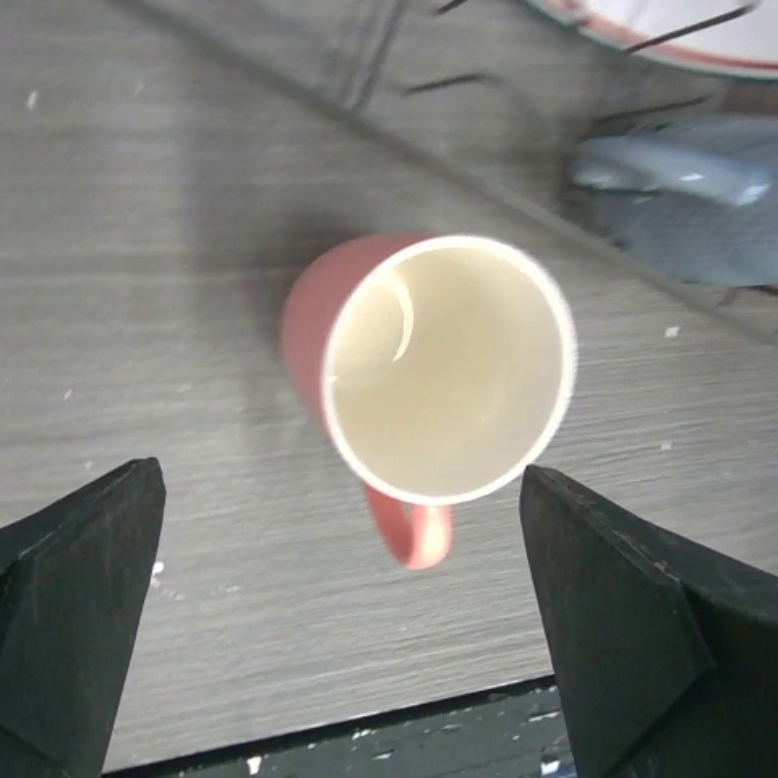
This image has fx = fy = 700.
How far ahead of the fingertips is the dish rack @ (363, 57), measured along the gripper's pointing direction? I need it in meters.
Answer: 0.197m
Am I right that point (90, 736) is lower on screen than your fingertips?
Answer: Yes
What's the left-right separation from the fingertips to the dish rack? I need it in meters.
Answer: Right by 0.009m
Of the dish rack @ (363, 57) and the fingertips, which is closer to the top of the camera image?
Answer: The dish rack @ (363, 57)
